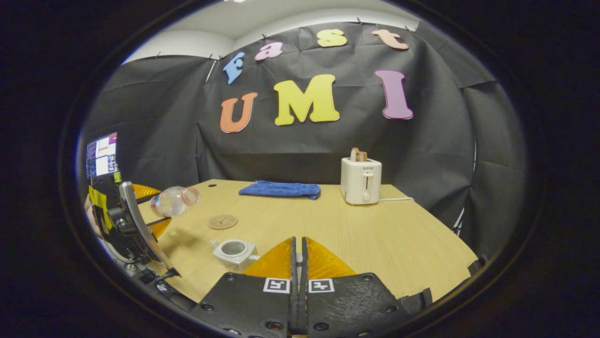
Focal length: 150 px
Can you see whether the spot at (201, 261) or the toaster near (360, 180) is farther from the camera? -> The more distant is the toaster near (360, 180).
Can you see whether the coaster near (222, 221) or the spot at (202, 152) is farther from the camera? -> The more distant is the spot at (202, 152).
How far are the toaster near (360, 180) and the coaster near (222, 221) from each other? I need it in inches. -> About 17.8 in.
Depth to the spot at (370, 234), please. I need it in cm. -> I'd estimate 30.0 cm.
